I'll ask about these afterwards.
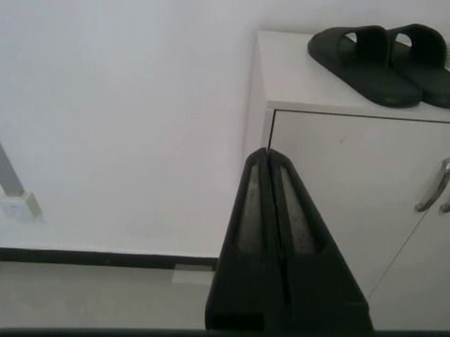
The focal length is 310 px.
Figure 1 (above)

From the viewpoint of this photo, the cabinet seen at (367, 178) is 42.5 centimeters away.
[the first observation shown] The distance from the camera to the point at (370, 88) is 36.8 centimeters.
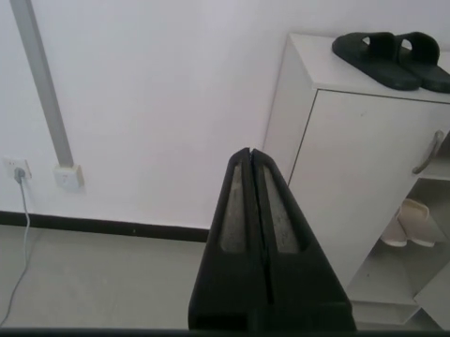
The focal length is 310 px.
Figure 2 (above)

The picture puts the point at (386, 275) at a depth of 106.0 centimeters.
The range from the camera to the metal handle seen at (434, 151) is 58.2 centimeters.
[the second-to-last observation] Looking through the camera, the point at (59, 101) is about 71.9 centimeters away.
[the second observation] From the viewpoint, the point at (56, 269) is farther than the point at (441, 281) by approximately 18.9 centimeters.
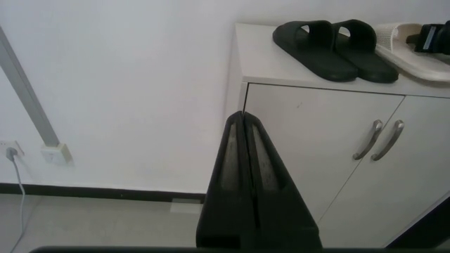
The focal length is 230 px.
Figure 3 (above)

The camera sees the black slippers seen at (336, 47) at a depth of 46.2 centimeters.
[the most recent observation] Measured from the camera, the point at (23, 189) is 96.1 centimeters away.
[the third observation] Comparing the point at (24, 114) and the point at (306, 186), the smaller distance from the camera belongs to the point at (306, 186).
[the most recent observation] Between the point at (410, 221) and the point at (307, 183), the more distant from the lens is the point at (410, 221).
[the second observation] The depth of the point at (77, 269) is 108.0 centimeters.
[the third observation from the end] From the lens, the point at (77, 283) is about 103.4 centimeters away.
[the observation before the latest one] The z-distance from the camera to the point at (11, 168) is 101.8 centimeters.
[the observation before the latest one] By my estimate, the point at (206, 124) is 92.0 centimeters from the camera.
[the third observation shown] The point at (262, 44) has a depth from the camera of 48.2 centimeters.
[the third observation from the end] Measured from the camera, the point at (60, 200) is 90.7 centimeters away.
